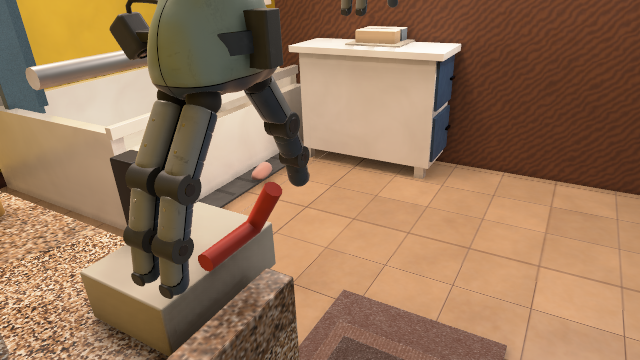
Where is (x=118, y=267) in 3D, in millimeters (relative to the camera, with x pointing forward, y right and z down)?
(368, -171, 74)

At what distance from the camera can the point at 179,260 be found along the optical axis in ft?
0.776

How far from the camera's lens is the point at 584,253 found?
196.7cm

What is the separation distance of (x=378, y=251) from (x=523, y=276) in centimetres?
62.5

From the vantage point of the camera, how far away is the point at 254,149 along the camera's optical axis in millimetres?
2903

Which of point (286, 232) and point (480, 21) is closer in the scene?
point (286, 232)

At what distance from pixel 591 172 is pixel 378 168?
1.245m

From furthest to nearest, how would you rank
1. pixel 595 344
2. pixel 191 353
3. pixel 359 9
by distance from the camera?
pixel 595 344, pixel 359 9, pixel 191 353

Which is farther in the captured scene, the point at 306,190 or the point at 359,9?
the point at 306,190

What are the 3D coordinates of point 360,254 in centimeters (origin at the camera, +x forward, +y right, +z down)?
(202.2, 18.9, 34.8)

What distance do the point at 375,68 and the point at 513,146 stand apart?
98.3cm

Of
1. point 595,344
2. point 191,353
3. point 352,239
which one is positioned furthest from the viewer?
point 352,239

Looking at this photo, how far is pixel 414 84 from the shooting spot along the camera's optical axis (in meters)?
2.499

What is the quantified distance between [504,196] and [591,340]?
1.081m

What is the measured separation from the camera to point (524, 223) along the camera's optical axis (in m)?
2.214

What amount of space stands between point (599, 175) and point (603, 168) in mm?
47

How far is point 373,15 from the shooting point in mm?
2799

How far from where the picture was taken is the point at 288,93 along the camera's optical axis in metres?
3.127

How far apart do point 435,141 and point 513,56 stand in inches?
25.28

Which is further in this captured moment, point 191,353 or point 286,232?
point 286,232

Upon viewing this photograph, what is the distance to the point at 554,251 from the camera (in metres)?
1.989

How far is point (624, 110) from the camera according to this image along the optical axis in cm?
231.5

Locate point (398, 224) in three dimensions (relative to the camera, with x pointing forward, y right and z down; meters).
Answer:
(2.249, 0.407, 0.231)
